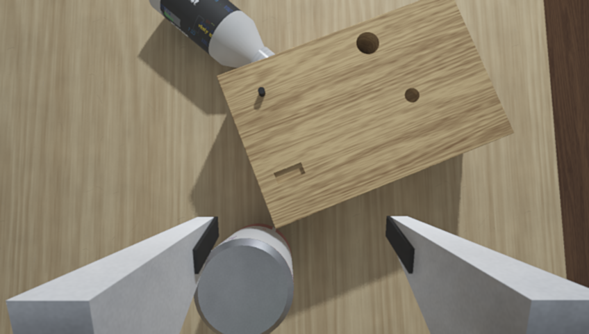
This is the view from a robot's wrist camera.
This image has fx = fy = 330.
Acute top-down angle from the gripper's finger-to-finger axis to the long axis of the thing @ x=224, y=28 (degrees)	40
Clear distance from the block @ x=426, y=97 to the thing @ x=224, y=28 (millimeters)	4
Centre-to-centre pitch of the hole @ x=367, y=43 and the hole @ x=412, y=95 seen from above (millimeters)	57
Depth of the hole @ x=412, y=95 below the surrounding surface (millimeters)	9
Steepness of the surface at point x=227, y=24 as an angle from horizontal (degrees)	1
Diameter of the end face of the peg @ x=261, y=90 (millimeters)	6
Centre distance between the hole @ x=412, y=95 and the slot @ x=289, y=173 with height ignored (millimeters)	120
